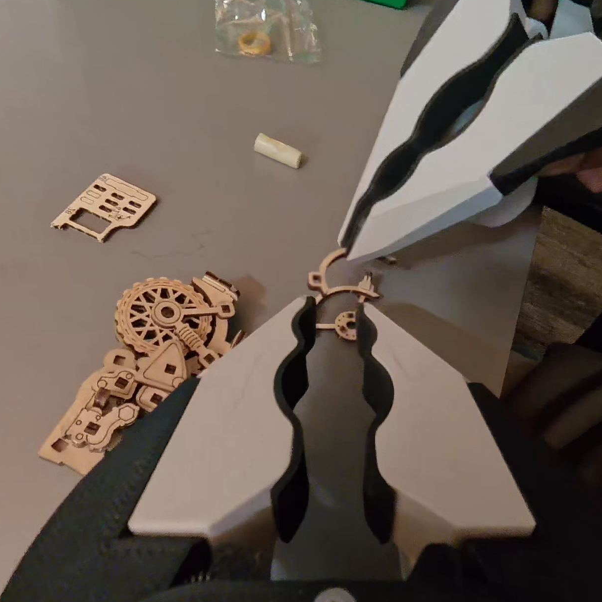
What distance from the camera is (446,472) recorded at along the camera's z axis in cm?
6.7

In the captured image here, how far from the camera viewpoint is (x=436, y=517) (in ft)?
0.196

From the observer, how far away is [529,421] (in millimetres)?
212

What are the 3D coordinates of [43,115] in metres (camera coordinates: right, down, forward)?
(-0.128, -0.091, 0.232)

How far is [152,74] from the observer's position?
0.260 m

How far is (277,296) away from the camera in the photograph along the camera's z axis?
0.630 feet

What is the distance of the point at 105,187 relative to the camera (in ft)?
0.686

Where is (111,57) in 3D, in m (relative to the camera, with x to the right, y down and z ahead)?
(-0.106, -0.137, 0.262)

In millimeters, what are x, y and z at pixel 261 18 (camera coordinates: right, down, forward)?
(-22, -181, 289)

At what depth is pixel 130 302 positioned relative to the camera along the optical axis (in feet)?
0.509

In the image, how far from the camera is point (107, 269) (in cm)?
18.9

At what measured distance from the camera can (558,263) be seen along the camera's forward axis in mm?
1218
